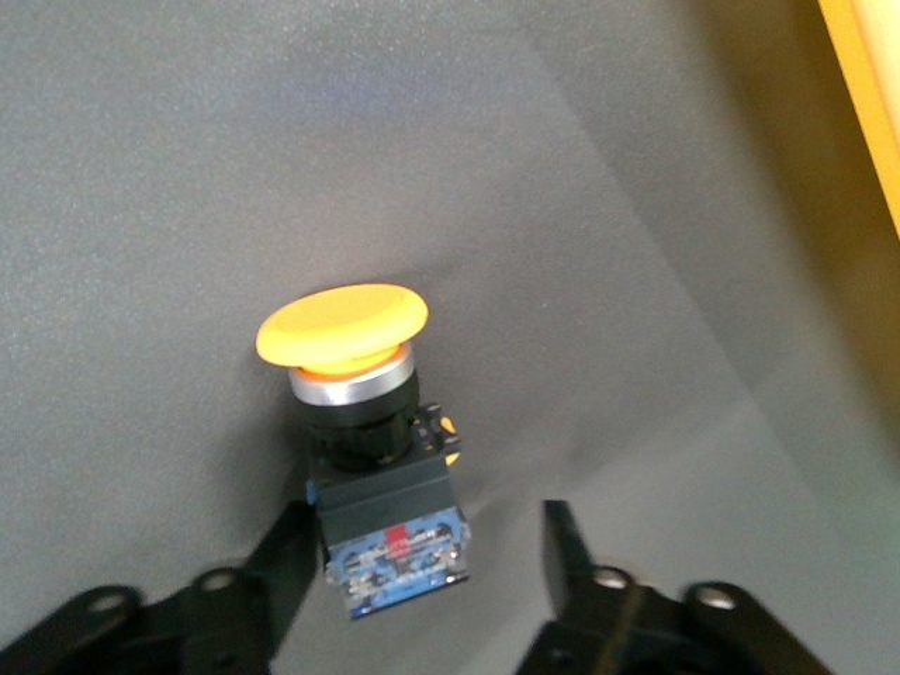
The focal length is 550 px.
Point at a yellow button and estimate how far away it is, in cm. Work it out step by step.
Position in the image: (339, 331)
Edges: (258, 352), (427, 310)
Size in the image = sqrt((427 - 258)^2 + (352 - 310)^2) = 174 px
Physical size ≈ 3.8 cm
Depth = focal length * physical size / size in the image = 550 * 3.8 / 174 = 12.0 cm
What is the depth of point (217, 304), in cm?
12.9
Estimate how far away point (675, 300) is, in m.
0.173
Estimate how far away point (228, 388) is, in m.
0.135
